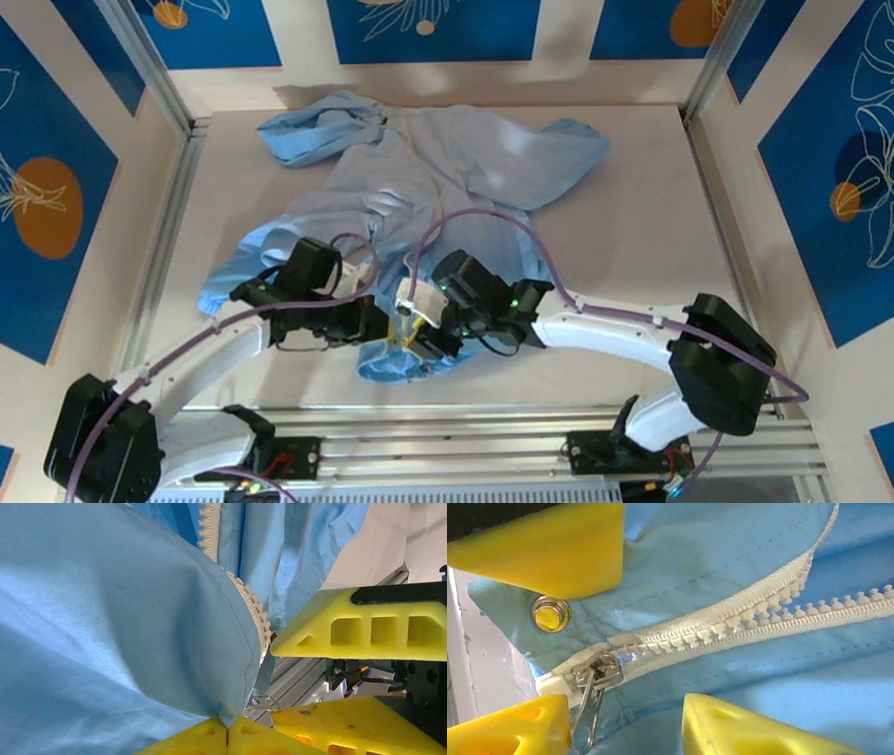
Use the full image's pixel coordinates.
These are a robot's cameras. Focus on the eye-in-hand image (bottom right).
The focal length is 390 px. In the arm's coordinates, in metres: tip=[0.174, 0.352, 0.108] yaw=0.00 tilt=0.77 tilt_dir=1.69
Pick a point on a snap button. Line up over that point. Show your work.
Snap button: at (547, 614)
Spot straight below the gripper: (632, 711)
Error right in the image ≈ -0.017 m
Error up in the image ≈ 0.022 m
Image right, in the arm's axes = (cos(yaw), sin(yaw)) = (cos(0.00), sin(0.00)) = (1.000, 0.000)
Image up, in the arm's axes = (-sin(yaw), cos(yaw)) = (0.000, 1.000)
Move = error right · image right + error up · image up = -0.017 · (1.000, 0.000) + 0.022 · (0.000, 1.000) = (-0.017, 0.022) m
Target = tip + move = (0.174, 0.352) + (-0.017, 0.022) = (0.157, 0.374) m
Distance to move = √((-0.017)² + 0.022²) = 0.028 m
Lined up before the move (within 0.02 m)? 0.028 ≥ 0.02, so no
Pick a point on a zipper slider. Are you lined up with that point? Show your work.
Zipper slider: at (595, 678)
Spot straight below the gripper: (632, 711)
Error right in the image ≈ -0.008 m
Error up in the image ≈ 0.008 m
Image right, in the arm's axes = (cos(yaw), sin(yaw)) = (cos(0.00), sin(0.00)) = (1.000, 0.000)
Image up, in the arm's axes = (-sin(yaw), cos(yaw)) = (0.000, 1.000)
Move = error right · image right + error up · image up = -0.008 · (1.000, 0.000) + 0.008 · (0.000, 1.000) = (-0.008, 0.008) m
Target = tip + move = (0.174, 0.352) + (-0.008, 0.008) = (0.166, 0.360) m
Distance to move = √((-0.008)² + 0.008²) = 0.011 m
Lined up (within 0.02 m)? 0.011 < 0.02, so yes
